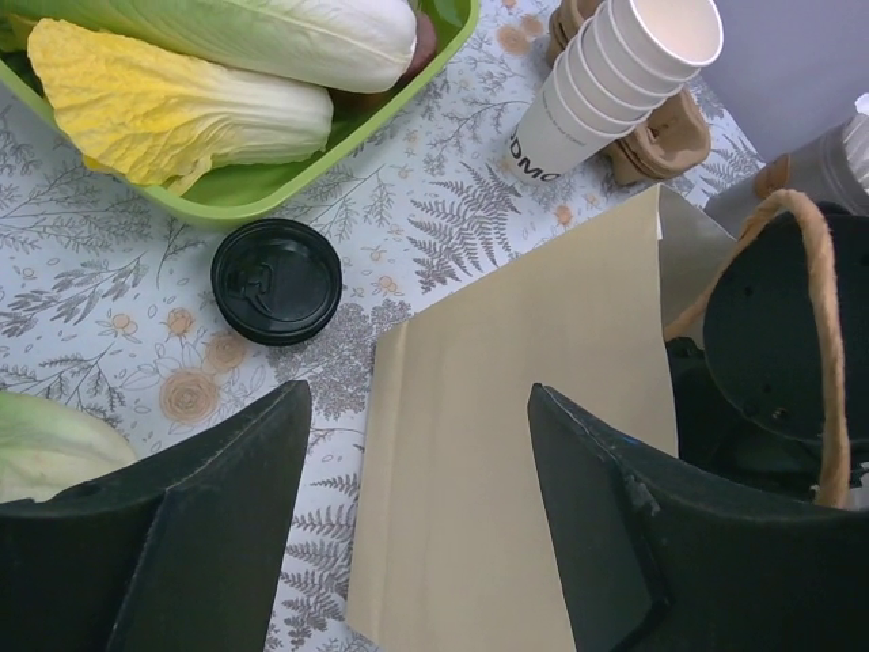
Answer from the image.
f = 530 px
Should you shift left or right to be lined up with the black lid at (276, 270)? left
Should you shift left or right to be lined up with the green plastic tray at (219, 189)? left
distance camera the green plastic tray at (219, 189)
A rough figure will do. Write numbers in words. forty-two centimetres
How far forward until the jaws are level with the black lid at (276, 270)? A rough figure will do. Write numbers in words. twenty-one centimetres
